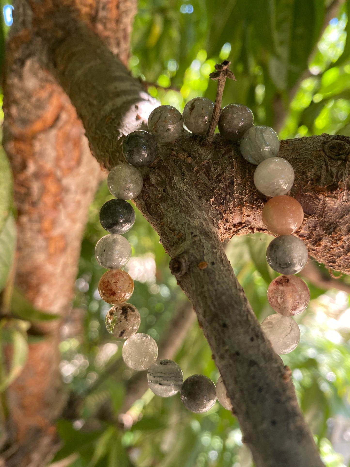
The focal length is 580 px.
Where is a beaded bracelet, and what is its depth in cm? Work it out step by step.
Position in the image: (276, 251)
Opposite edges: (183, 403), (211, 102)
Apparent size = sqrt((211 - 183)^2 + (403 - 102)^2) = 302 px
Physical size: about 6.4 cm
Distance = focal length * physical size / apparent size = 580 * 6.4 / 302 = 12.3 cm
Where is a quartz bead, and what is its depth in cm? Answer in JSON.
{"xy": [288, 295], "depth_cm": 12.1}
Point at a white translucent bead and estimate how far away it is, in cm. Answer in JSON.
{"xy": [274, 176], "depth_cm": 11.4}
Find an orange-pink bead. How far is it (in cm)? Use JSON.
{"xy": [283, 215], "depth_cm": 11.5}
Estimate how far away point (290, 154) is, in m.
0.12
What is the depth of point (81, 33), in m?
0.17
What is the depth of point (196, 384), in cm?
11.9
